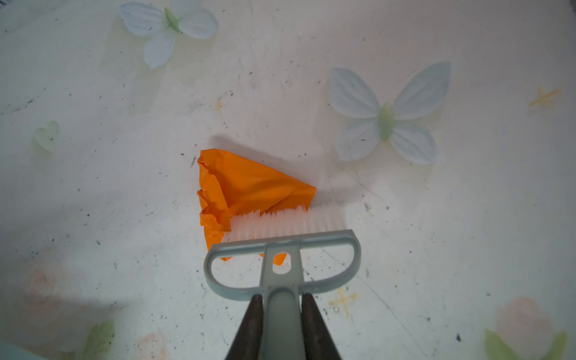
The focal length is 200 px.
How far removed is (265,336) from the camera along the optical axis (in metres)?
0.069

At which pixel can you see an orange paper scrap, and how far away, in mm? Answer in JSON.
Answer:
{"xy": [249, 190], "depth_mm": 189}

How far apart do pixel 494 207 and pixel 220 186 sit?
23.5 centimetres

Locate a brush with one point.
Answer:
(280,239)

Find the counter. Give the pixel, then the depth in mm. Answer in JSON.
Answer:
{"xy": [125, 218], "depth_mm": 213}

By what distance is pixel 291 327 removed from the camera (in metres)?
0.072

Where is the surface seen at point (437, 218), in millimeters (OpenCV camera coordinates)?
(132, 23, 172)

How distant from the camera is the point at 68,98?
0.228 meters

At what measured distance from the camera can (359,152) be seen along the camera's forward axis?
0.183 meters

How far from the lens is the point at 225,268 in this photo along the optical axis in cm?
19.6

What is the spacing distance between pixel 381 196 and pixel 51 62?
386 millimetres

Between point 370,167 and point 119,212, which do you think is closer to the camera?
point 370,167

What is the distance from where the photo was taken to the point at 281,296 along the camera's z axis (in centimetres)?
9.0

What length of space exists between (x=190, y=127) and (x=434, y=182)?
234 mm

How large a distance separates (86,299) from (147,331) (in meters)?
0.077

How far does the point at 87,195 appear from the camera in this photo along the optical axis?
0.723 feet

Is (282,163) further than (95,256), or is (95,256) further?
(95,256)

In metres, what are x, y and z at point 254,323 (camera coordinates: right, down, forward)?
(-0.010, 0.043, 0.070)

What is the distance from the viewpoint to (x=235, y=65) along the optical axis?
0.203 meters
